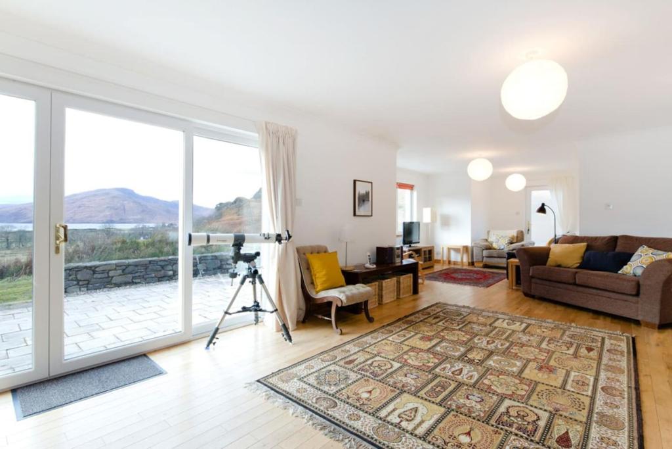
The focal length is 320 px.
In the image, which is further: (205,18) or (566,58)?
(566,58)

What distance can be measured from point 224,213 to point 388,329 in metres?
2.15

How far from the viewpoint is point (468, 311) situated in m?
4.15

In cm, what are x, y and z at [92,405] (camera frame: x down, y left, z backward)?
(116, 156, -208)

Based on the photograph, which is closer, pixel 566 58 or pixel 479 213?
pixel 566 58

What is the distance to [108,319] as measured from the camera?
9.07 ft

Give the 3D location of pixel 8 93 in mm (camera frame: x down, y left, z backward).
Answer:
(-909, 2271, -2244)

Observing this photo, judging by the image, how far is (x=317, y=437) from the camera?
177cm

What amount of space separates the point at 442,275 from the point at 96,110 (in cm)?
635

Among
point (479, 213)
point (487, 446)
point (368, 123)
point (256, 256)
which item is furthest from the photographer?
point (479, 213)

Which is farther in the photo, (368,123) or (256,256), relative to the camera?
(368,123)

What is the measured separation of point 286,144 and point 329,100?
0.68 meters

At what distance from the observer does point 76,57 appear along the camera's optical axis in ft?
8.03

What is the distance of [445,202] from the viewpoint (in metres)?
8.85

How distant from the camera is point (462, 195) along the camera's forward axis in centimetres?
852

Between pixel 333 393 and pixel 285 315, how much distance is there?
1.48m

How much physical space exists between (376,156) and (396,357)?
3319 millimetres

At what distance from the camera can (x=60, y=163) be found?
2441mm

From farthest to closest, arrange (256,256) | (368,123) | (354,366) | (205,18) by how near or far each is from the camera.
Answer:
(368,123) > (256,256) > (354,366) > (205,18)

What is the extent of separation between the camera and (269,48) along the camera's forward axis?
2471 mm

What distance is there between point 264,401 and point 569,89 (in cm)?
393

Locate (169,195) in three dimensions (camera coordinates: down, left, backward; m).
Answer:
(-0.27, 1.58, -3.08)

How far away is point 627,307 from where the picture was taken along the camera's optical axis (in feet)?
12.3
